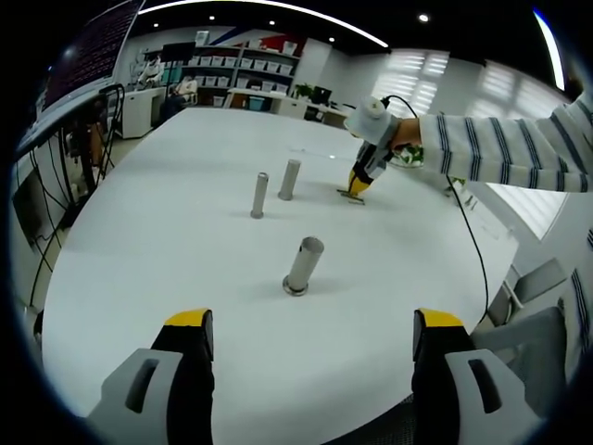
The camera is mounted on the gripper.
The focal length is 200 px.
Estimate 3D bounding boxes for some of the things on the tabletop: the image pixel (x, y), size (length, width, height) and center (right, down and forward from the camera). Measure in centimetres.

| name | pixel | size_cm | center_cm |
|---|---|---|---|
| silver metal cylinder | [310, 250] | [2.1, 1.9, 6.5] | [0.5, 4.5, 17.9] |

